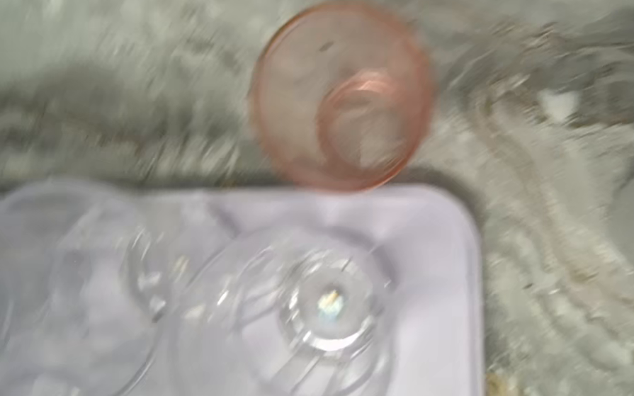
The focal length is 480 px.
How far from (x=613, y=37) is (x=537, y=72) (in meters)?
0.05

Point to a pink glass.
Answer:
[342,91]

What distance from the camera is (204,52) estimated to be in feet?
0.97

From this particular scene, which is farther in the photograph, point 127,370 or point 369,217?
point 127,370

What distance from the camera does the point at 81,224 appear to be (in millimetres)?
306

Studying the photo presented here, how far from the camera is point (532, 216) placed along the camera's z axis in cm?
24.5

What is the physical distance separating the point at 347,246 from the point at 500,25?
145mm

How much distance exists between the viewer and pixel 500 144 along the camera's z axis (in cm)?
25.1

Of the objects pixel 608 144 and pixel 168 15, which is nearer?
pixel 608 144

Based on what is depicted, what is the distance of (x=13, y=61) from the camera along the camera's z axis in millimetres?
324

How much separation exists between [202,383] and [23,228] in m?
0.13

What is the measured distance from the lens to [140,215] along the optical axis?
0.979 feet

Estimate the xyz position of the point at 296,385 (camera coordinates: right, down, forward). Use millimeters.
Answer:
(-8, 95, 273)

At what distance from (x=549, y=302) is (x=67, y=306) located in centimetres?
26.7

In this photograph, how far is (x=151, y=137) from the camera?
30.2cm

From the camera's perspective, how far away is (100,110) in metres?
0.31

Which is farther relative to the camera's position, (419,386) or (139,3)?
(139,3)

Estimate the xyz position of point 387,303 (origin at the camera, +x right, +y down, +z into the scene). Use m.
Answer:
(0.041, 0.054, 0.261)
